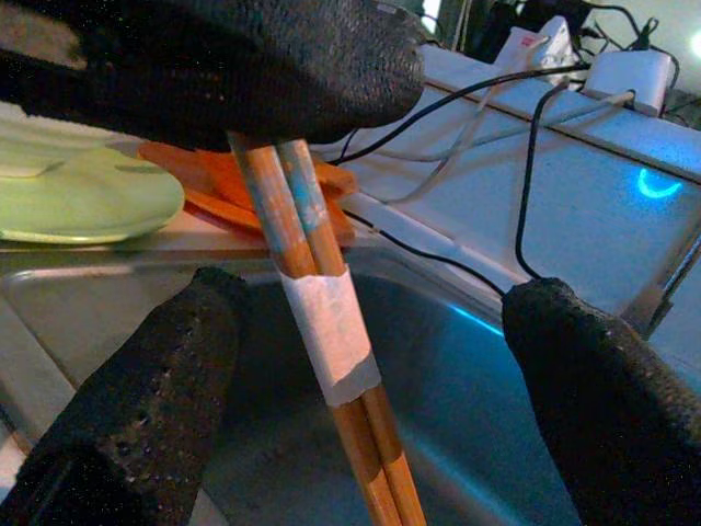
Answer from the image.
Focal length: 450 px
Q: Which one is more in the foreground, the point at (311, 352) or the point at (190, 416)?
A: point at (190, 416)
Q: Can you tell if the point at (283, 176) is more than 4.9 cm away from the camera? Reply YES or NO.
A: YES
Q: farther from camera: the point at (551, 50) or the point at (583, 391)?
A: point at (551, 50)
Q: Find the depth of the point at (255, 90). (in cm)
A: 6.0
Q: Range to the point at (163, 121) in cm?
A: 6.1
